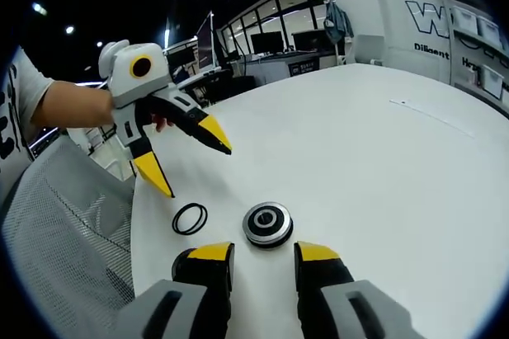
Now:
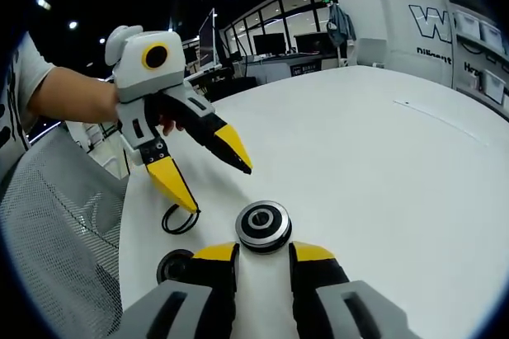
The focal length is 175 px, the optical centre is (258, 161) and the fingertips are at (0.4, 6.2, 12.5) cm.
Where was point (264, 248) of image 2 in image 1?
[268, 244]
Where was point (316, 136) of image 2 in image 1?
[314, 139]
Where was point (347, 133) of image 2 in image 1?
[344, 135]
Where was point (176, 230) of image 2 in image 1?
[186, 231]
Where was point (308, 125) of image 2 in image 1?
[306, 128]
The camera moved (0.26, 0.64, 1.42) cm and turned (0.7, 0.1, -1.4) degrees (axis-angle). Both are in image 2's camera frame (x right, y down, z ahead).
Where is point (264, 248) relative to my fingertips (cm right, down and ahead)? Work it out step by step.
Match in image 1: (268, 244)
Lens distortion: small
Corrected for the turn = (268, 244) rotated by (-0.7, -0.1, 1.4) degrees = (266, 247)
Shift in x = 266 - 264 = 2 px, too small to triangulate
Estimated depth: about 11.4 cm
Right of the camera: about 0.4 cm
Down from the camera: about 6.2 cm
From the fingertips = (right, down, depth) - fingertips = (0.4, 6.2, 11.4) - (0.4, 6.2, 12.5) = (0.0, 0.0, -1.1) cm
Between the fingers? yes
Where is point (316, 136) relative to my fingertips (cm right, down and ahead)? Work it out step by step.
Match in image 1: (314, 139)
Lens distortion: small
Corrected for the turn = (314, 139) rotated by (-0.7, -0.1, 1.4) degrees = (314, 143)
Shift in y = 143 - 136 = 7 px, too small to triangulate
Estimated depth: about 24.4 cm
Right of the camera: about 8.5 cm
Down from the camera: about -3.6 cm
From the fingertips = (right, down, depth) - fingertips = (8.5, -3.6, 24.4) - (0.4, 6.2, 12.5) = (8.1, -9.8, 11.9) cm
Between the fingers? no
